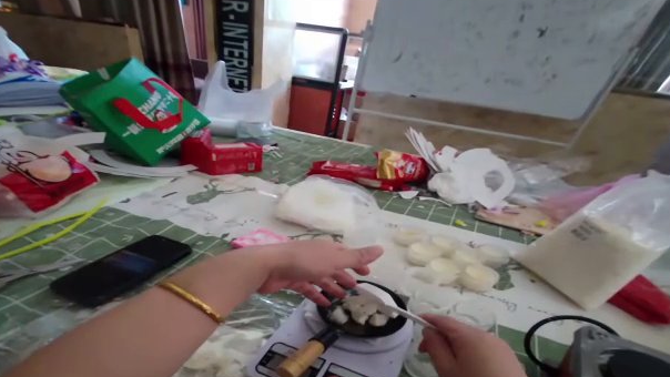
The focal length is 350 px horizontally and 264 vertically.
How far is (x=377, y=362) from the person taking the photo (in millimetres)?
323

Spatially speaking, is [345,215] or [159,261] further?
[345,215]

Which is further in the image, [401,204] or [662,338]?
[401,204]

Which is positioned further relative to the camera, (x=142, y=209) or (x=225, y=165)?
(x=225, y=165)

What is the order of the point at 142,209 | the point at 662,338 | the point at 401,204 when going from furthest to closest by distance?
the point at 401,204 → the point at 142,209 → the point at 662,338

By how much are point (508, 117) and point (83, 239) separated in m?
2.31

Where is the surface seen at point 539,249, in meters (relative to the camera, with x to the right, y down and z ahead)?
(0.330, 0.132, 0.563)

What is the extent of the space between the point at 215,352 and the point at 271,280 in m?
0.15

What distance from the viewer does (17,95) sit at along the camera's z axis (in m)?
0.92

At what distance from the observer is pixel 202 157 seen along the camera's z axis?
82.6cm

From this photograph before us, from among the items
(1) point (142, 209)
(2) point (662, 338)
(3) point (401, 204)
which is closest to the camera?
(2) point (662, 338)

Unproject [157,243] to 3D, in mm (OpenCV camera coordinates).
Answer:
(-274, 112, 512)

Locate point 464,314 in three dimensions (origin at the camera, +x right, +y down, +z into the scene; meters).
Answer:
(0.172, 0.220, 0.435)

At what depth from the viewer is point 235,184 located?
795 mm

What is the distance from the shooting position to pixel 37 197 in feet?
1.77

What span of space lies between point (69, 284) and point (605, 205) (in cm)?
73.4

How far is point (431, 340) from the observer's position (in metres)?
0.28

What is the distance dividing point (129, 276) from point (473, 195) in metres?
0.75

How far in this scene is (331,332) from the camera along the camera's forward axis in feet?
1.03

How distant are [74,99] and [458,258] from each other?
827mm

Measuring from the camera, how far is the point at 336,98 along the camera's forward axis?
3231mm

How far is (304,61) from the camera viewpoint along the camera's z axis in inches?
124.26

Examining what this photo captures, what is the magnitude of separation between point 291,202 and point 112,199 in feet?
1.11
